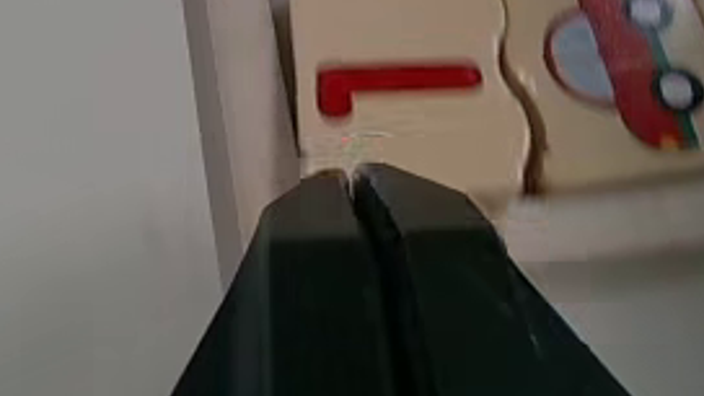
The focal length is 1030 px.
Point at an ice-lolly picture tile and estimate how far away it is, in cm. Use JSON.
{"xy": [399, 84], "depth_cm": 13.2}
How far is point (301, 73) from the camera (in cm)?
13.3
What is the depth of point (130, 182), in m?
0.129
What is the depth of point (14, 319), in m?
0.121
